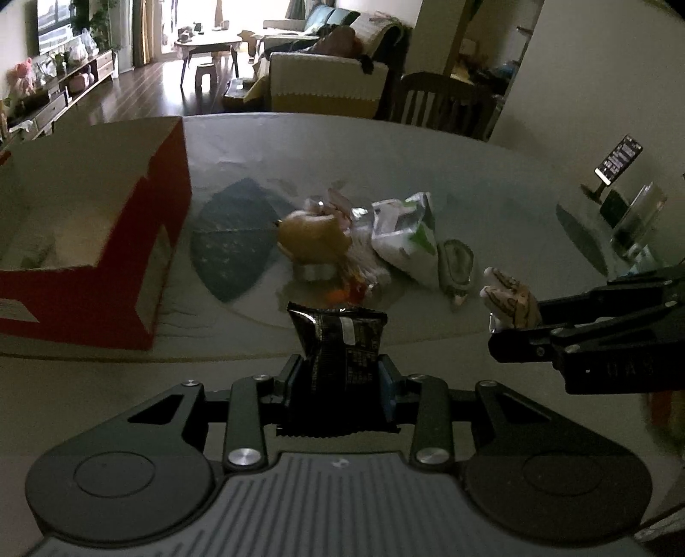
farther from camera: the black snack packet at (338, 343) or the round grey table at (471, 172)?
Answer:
The round grey table.
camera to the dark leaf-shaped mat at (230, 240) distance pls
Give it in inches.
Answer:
12.6 inches.
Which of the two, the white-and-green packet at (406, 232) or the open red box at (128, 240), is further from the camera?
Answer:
The white-and-green packet.
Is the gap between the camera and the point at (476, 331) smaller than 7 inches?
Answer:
No.
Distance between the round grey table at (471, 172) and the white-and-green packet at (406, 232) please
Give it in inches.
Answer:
13.1 inches.
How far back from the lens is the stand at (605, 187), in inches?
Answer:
24.1 inches.
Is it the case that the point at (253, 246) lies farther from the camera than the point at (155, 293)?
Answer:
Yes.
